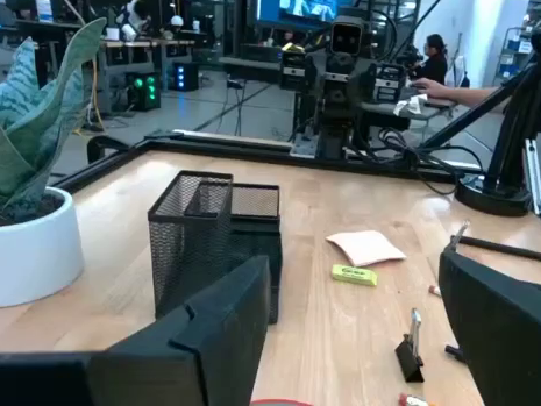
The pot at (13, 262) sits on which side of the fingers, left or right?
Left
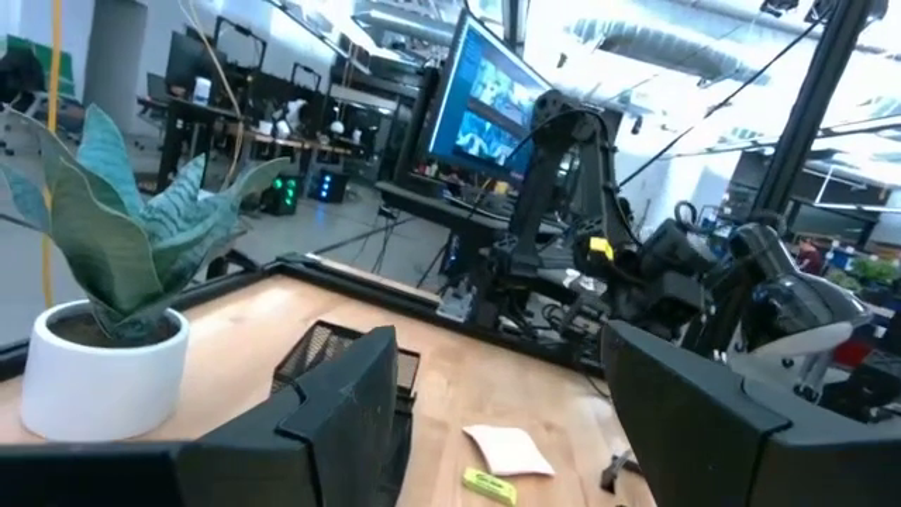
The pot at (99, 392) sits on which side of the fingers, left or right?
Left
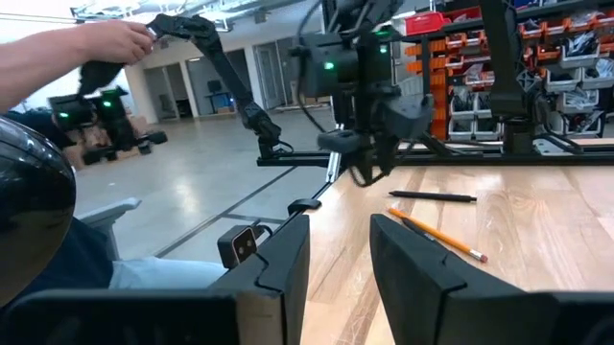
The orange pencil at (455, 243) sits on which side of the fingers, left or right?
Right
